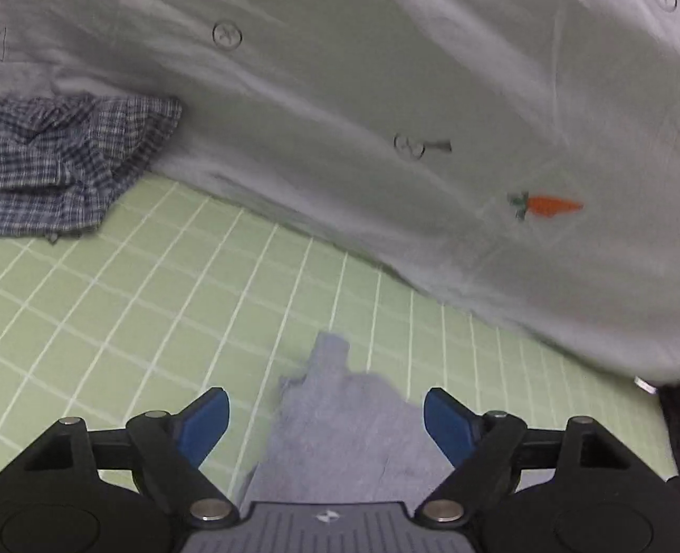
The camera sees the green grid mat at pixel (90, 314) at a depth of 247 mm.
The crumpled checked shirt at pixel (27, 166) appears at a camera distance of 263 mm.
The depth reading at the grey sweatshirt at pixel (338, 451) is 249 mm.
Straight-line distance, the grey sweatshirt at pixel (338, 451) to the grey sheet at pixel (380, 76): 283 mm.
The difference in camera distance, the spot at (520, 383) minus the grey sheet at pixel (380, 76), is 94 mm.
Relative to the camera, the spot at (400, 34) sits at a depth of 251 mm.
